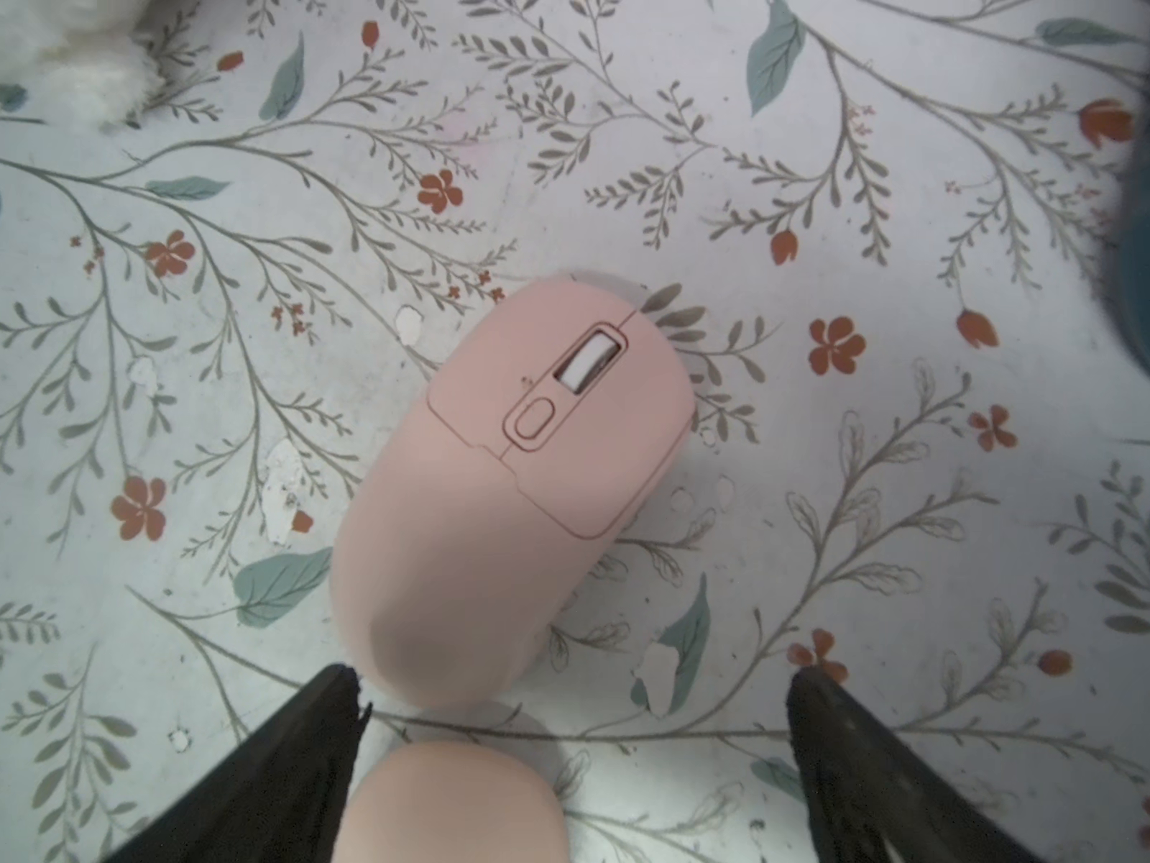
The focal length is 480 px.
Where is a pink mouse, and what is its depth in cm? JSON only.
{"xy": [520, 465], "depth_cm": 10.3}
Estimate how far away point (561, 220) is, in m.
0.152
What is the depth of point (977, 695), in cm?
12.2
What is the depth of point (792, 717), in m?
0.096
